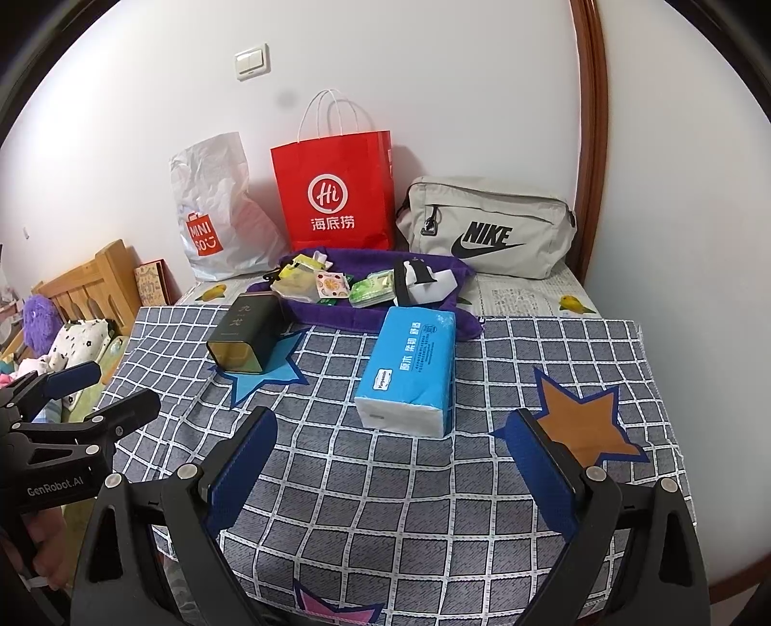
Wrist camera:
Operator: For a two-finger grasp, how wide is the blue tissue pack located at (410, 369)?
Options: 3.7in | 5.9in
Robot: 3.7in
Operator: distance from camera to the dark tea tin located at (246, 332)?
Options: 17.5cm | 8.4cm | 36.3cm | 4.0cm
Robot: 36.3cm
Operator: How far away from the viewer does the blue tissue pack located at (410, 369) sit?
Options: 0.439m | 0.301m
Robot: 0.301m
